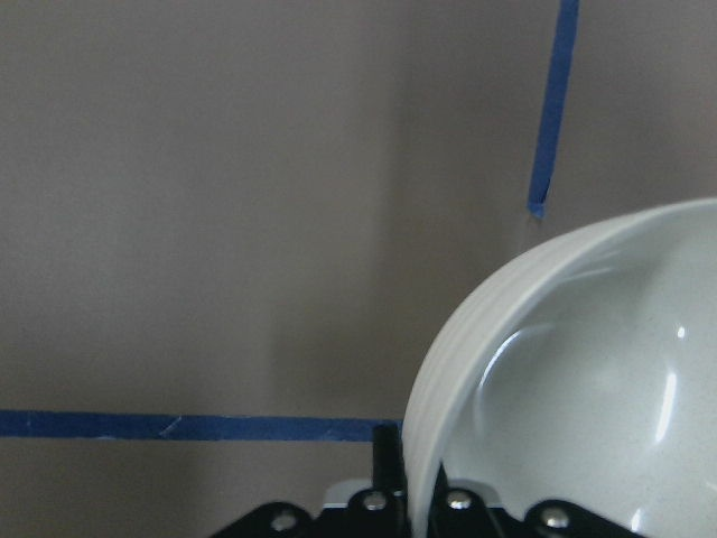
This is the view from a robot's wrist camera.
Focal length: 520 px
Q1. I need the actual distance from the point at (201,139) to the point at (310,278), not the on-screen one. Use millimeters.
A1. Best guess: 67 mm.

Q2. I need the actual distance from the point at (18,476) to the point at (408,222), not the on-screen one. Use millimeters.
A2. Best guess: 176 mm.

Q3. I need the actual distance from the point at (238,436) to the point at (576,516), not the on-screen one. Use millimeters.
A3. Best guess: 140 mm.

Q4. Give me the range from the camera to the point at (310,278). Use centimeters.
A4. I'd say 20.8 cm.

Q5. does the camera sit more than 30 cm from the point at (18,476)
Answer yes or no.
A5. no

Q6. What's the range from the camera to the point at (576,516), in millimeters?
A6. Maybe 104 mm.

